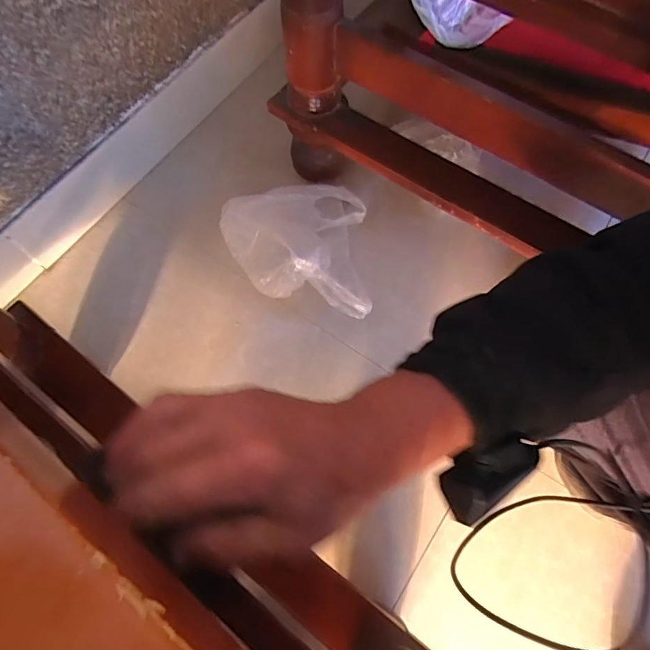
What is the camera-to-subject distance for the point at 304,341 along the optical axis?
2.433 feet

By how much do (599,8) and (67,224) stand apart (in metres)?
0.80

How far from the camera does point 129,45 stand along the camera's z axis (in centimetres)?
69.9

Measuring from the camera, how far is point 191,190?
34.25 inches

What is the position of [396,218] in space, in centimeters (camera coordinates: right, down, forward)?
(13.1, -19.4, 80.7)

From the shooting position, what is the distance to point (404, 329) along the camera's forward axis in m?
0.74

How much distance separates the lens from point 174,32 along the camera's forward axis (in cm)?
75.5

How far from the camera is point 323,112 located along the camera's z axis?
686 mm

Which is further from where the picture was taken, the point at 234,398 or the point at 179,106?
the point at 179,106

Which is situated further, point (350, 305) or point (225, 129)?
point (225, 129)

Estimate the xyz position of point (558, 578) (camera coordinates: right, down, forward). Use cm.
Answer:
(31.9, 34.7, 60.0)

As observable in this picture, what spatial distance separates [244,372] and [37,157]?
46.3 cm

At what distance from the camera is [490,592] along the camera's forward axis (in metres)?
0.59

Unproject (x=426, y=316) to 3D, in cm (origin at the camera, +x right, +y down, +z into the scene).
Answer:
(17.3, -1.5, 75.2)

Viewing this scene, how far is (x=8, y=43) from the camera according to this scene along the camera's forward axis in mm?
562

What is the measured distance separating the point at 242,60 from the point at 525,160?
1.989 ft

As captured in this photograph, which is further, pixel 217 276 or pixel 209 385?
pixel 217 276

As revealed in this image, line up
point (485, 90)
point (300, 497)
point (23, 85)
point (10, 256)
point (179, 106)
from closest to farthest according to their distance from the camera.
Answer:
point (300, 497)
point (485, 90)
point (23, 85)
point (10, 256)
point (179, 106)

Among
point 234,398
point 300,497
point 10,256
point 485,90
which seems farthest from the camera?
point 10,256

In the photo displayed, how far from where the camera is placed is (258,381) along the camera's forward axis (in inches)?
28.56

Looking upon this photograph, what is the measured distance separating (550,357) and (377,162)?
19.18 inches

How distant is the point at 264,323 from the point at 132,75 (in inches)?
18.48

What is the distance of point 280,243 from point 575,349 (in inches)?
19.17
